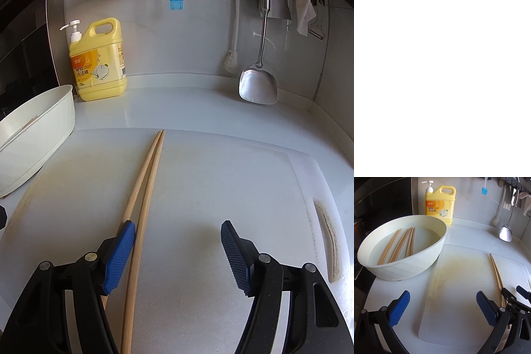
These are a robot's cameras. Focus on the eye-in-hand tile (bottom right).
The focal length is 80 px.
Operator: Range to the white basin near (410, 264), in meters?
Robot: 0.144m
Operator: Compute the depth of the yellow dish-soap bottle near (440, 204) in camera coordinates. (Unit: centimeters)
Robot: 30.6cm
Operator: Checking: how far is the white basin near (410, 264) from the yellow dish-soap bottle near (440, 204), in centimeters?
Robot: 32.3cm
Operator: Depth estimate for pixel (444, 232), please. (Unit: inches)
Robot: 9.1in
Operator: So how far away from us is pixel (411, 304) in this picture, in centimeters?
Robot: 15.1cm
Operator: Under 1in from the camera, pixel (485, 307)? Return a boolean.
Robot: false
